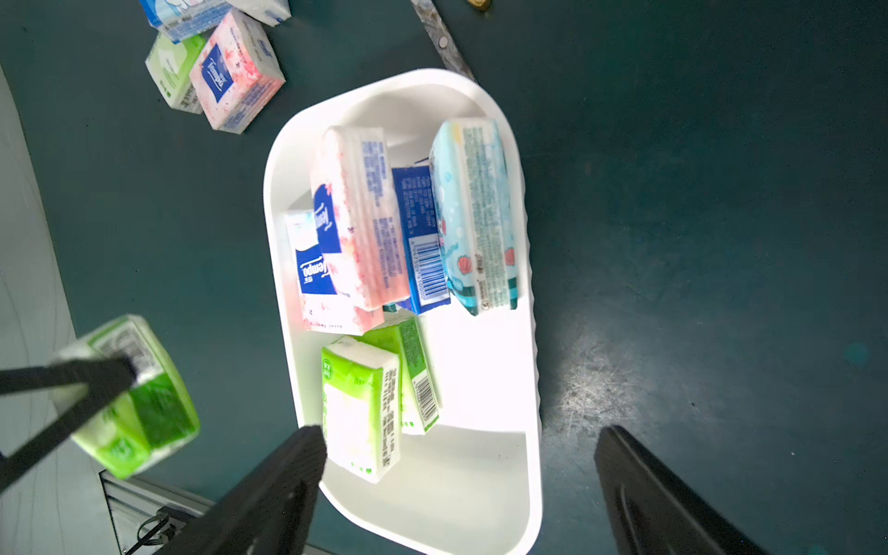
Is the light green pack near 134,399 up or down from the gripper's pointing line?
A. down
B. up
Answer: A.
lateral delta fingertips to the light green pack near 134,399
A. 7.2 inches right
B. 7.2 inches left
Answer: B.
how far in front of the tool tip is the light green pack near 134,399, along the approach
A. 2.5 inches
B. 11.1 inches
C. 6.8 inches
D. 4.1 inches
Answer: A.
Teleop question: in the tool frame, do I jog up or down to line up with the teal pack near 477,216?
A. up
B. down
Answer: A.
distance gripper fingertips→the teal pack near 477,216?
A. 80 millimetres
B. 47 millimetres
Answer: A.
